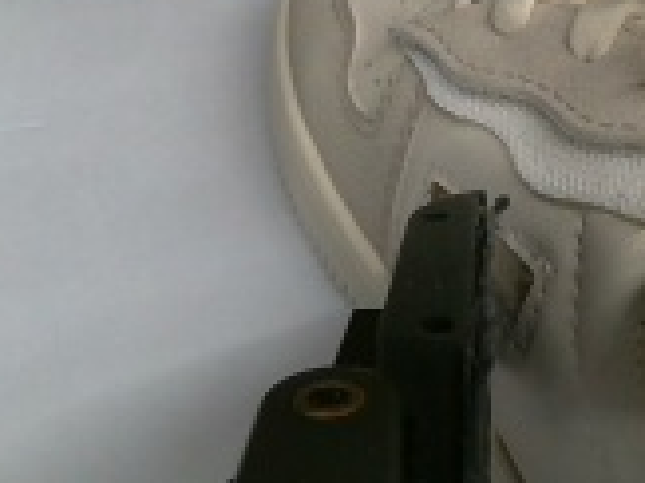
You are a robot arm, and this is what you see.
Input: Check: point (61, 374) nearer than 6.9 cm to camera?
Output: no
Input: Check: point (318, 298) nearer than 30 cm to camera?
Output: yes
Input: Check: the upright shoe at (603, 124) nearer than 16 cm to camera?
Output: yes
